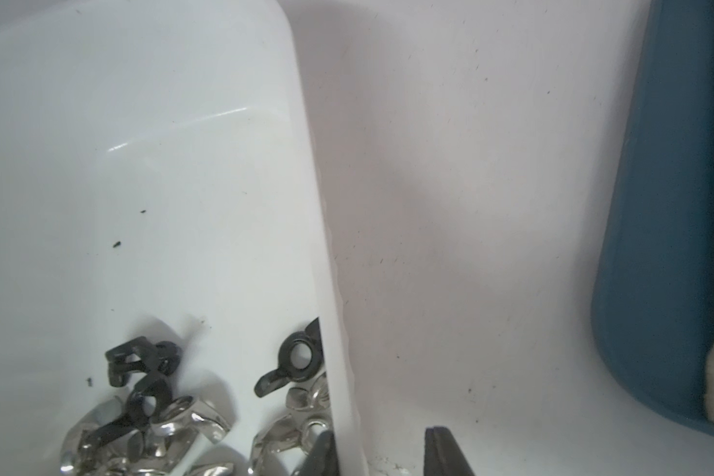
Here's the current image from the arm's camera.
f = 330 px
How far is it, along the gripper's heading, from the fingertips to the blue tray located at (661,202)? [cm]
7.7
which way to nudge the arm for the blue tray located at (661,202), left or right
right
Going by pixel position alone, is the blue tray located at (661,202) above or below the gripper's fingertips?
above
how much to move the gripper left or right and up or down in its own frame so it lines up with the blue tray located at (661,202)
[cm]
right 13.3 / up 4.1
